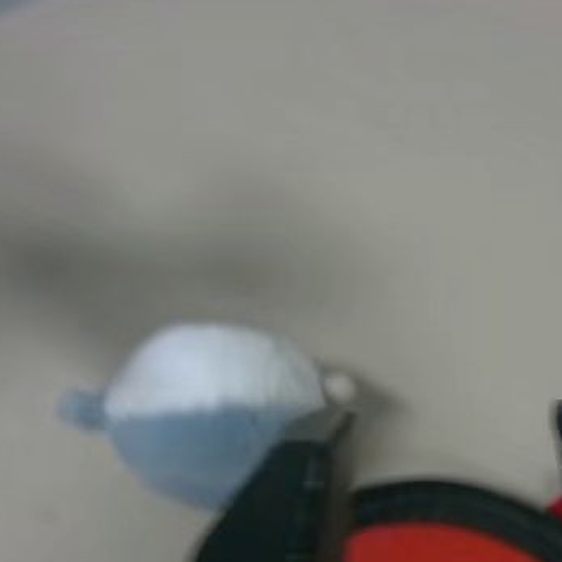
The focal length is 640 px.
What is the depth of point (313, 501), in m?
0.069
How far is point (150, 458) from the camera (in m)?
0.209
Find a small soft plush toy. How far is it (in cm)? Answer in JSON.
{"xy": [203, 400], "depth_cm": 20.6}
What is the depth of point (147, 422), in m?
0.208
